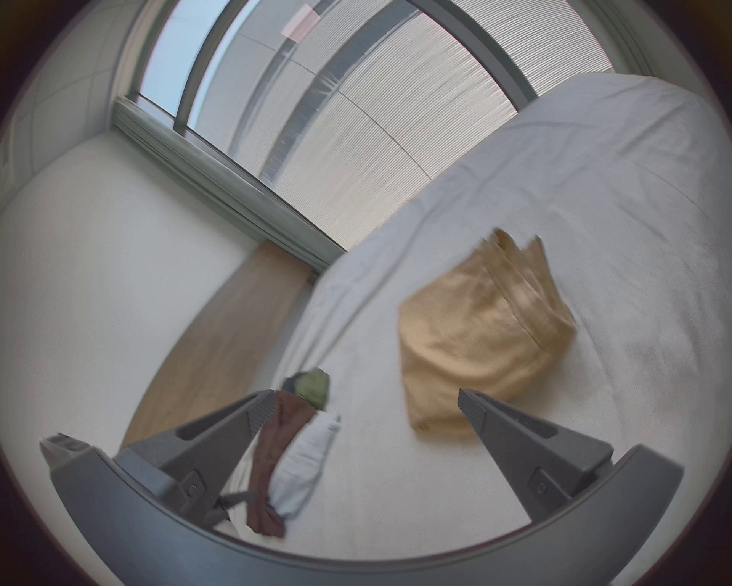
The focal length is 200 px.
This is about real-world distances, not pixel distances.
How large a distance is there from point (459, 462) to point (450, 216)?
531 mm

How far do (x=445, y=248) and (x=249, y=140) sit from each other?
1.349 m

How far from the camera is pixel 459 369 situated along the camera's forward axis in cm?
20.1

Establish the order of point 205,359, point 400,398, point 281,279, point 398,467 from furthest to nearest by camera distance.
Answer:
point 281,279, point 205,359, point 400,398, point 398,467

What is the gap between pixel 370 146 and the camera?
88.4 centimetres

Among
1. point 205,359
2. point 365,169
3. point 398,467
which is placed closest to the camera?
point 398,467

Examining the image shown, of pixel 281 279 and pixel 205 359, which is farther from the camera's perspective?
pixel 281 279

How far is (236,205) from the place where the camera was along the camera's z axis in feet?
3.491

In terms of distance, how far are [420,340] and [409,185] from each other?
3.190ft

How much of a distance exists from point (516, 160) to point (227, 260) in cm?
144.4

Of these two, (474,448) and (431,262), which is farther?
(431,262)

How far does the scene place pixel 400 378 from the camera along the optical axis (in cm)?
31.6

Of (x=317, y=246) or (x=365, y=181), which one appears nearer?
(x=365, y=181)

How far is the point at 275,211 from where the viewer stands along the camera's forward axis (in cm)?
109.4

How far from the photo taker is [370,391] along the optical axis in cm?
35.2

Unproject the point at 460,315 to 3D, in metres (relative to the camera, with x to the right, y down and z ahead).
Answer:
(0.126, 0.029, 0.246)

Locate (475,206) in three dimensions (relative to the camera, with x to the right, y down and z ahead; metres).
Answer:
(0.272, -0.214, 0.425)

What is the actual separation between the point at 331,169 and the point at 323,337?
915 mm

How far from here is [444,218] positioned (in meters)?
0.515

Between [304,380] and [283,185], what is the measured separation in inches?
45.73

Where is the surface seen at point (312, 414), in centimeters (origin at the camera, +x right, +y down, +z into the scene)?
(-12.2, 27.8, 40.4)

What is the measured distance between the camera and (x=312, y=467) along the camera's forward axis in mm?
305

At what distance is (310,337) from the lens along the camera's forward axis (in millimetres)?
786
